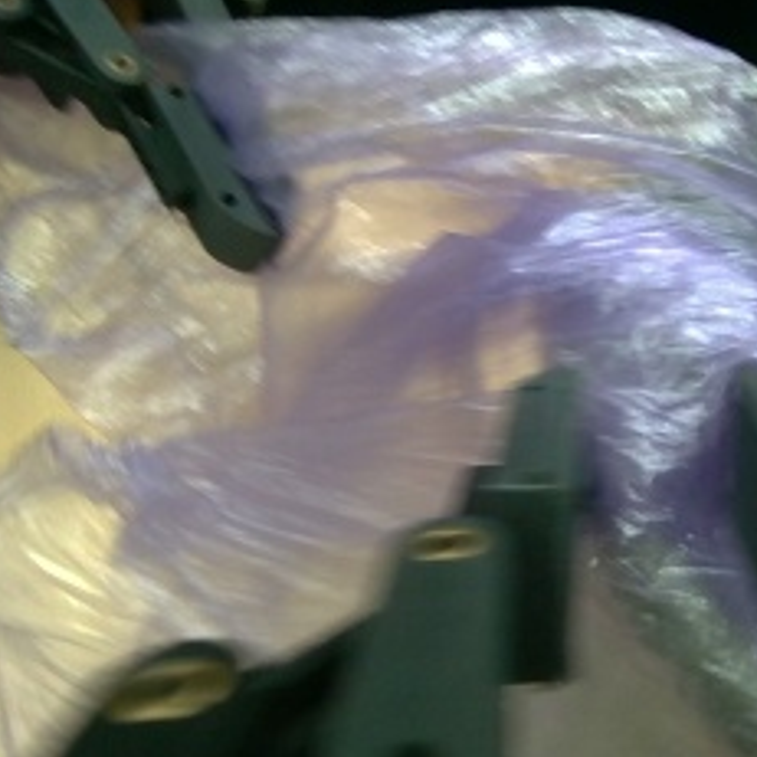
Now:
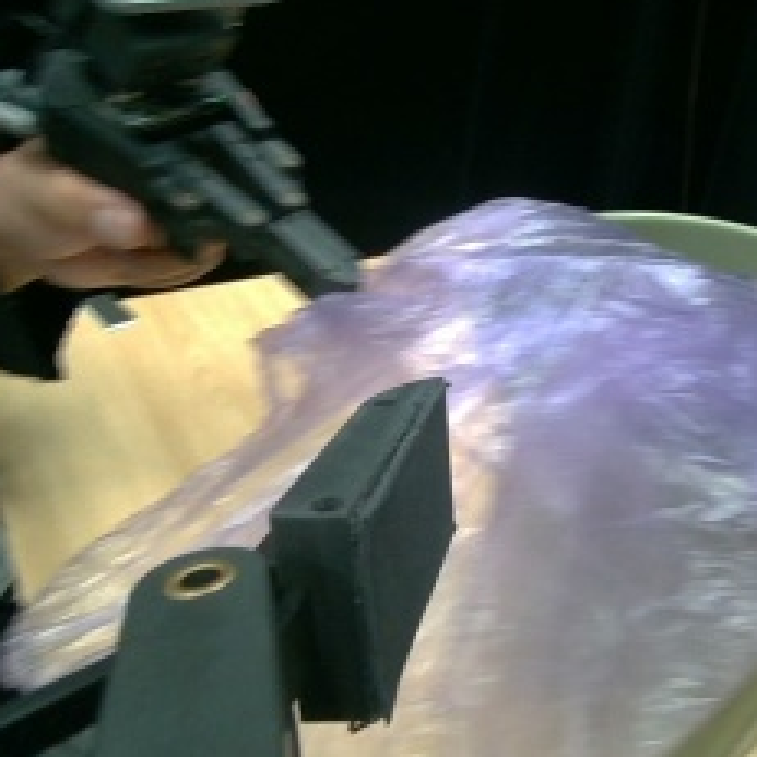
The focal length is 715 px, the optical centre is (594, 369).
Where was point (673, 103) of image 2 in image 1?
out of view
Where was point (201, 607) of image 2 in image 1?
on the gripper
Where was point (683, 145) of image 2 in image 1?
out of view
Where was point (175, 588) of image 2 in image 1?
on the gripper
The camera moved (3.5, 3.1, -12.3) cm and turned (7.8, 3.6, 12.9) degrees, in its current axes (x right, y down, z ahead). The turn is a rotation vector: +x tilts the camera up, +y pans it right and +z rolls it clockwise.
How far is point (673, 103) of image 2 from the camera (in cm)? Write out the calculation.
Match in image 1: out of view, so can't triangulate
Depth ≈ 167.0 cm
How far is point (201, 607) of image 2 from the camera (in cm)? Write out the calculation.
Match in image 1: it moves with the camera, so can't triangulate
Depth ≈ 5.9 cm
